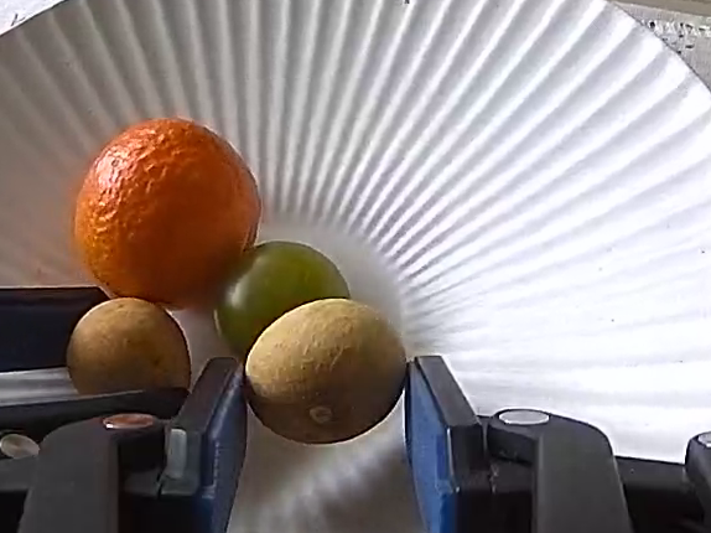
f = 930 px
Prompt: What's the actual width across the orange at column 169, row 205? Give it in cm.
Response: The orange at column 169, row 205 measures 3.7 centimeters across.

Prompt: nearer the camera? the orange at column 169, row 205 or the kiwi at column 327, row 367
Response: Between the orange at column 169, row 205 and the kiwi at column 327, row 367, the one closer to the camera is the kiwi.

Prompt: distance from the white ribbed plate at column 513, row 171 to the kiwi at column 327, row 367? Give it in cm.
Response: In the real scene, the white ribbed plate at column 513, row 171 and the kiwi at column 327, row 367 are separated by 7.7 centimeters, point to point.

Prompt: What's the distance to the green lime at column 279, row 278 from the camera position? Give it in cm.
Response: From where the picture was taken, the green lime at column 279, row 278 is about 17.7 centimeters away.

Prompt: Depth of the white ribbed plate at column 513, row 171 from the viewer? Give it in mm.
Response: The white ribbed plate at column 513, row 171 lies at roughly 193 millimeters from the camera.

